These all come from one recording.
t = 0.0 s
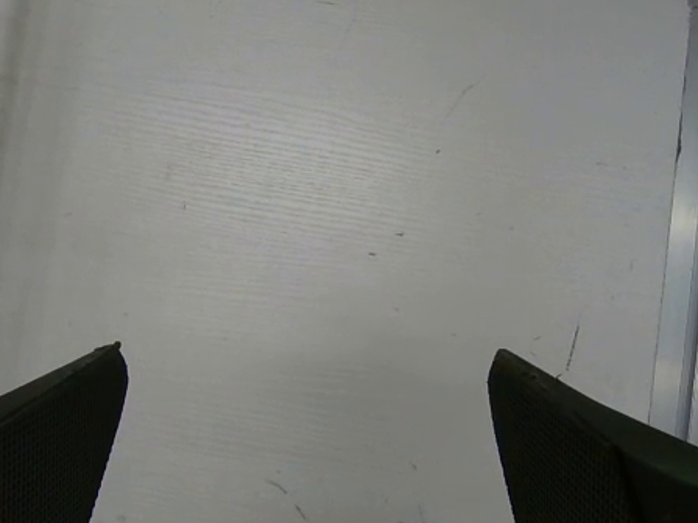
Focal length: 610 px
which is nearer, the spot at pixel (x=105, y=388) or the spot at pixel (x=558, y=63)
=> The spot at pixel (x=105, y=388)
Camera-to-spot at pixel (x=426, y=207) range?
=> 15.8 in
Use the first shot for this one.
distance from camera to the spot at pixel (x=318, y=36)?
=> 16.3 in
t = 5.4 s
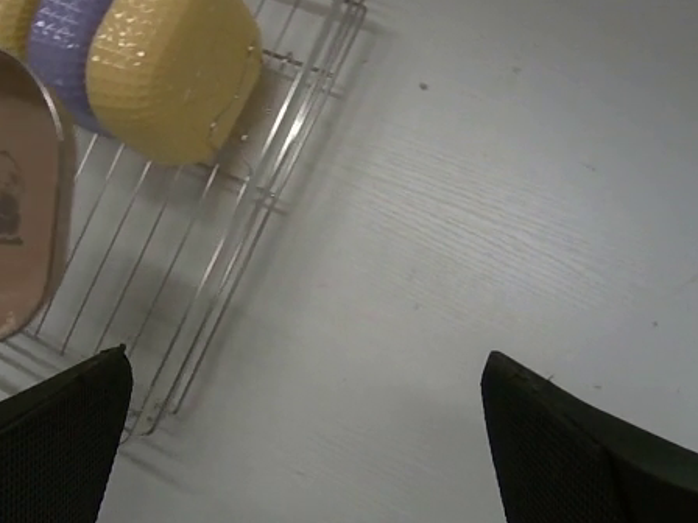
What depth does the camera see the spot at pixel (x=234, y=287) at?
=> 19.9 in
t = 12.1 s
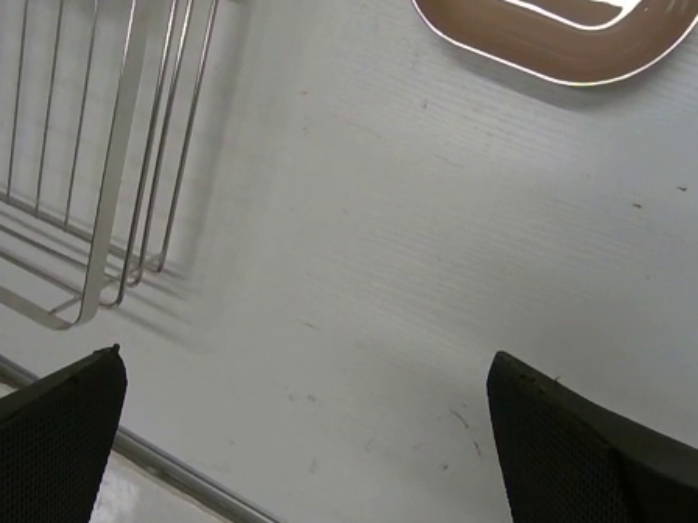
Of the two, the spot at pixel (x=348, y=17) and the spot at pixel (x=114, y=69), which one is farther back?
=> The spot at pixel (x=114, y=69)
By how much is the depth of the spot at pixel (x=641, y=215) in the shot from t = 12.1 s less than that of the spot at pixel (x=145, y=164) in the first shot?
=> 3.1 in
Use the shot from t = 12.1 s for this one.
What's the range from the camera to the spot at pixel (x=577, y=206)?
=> 13.2 in
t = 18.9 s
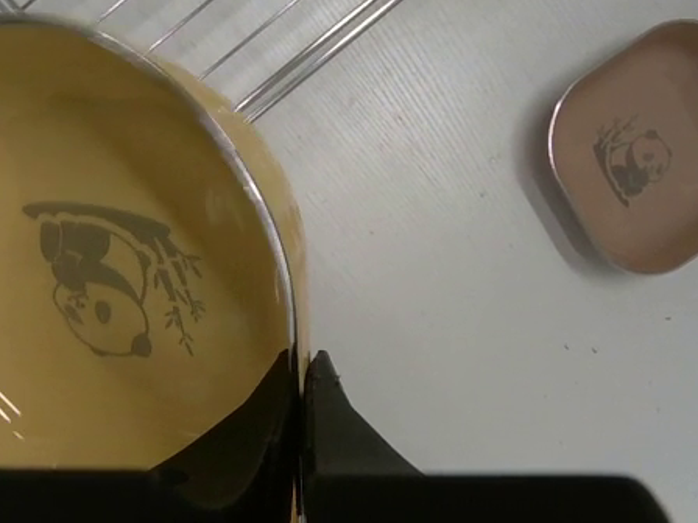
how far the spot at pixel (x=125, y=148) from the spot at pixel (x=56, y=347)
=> 2.7 in
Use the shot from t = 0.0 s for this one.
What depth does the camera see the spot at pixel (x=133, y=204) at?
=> 15.7 in
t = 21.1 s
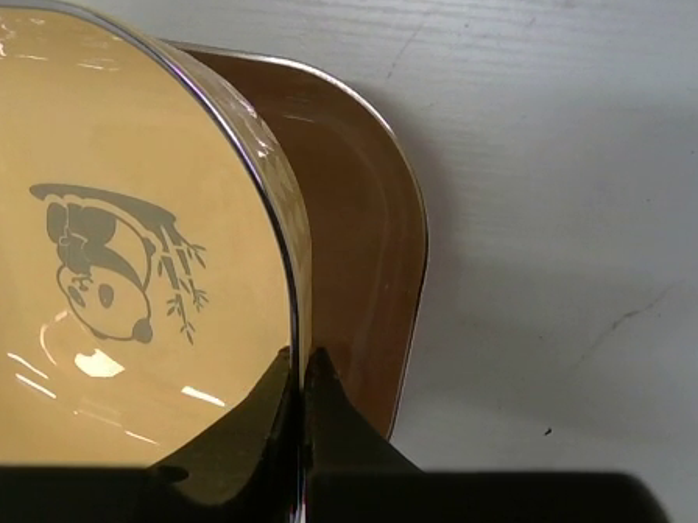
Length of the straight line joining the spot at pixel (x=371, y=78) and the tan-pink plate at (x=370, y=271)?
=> 2.4 in
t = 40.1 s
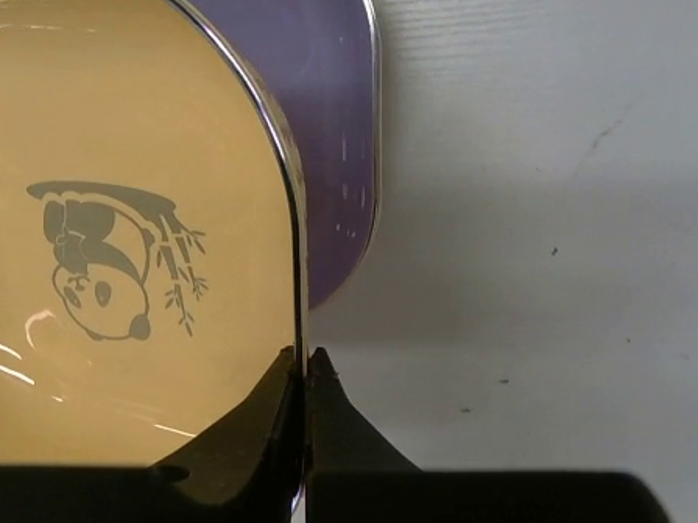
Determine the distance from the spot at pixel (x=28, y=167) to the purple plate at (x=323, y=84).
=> 4.4 in
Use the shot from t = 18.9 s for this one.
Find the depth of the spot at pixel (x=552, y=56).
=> 16.3 in
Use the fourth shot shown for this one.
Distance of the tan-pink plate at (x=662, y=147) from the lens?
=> 17.0 in
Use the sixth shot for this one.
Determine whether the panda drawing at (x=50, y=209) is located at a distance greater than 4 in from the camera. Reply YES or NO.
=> YES
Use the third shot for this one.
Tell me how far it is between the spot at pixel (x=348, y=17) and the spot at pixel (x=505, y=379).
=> 11.3 in
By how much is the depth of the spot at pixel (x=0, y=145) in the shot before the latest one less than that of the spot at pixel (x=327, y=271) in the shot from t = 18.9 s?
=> 9.1 in
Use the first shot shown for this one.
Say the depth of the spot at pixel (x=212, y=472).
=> 15.0 in
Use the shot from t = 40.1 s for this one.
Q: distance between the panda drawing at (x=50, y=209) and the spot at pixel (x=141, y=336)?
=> 1.8 in
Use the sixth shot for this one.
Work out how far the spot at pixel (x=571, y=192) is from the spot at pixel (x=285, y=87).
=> 4.7 in
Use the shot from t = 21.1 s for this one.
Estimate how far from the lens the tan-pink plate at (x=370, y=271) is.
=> 8.0 in
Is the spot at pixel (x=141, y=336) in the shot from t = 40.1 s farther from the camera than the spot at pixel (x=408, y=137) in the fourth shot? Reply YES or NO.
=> NO
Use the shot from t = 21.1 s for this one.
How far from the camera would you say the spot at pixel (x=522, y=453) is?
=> 8.3 in
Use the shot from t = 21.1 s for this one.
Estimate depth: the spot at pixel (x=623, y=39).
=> 6.6 in
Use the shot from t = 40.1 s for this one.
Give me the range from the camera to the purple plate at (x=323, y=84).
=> 9.3 in
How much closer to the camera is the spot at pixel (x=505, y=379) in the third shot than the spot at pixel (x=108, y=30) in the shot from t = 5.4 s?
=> 10.0 in
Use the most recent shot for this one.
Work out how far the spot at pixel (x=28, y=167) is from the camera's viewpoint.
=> 6.7 in
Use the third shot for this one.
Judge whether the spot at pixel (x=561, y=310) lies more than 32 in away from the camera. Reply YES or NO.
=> NO
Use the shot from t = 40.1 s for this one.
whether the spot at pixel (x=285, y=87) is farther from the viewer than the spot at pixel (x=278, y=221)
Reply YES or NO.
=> YES
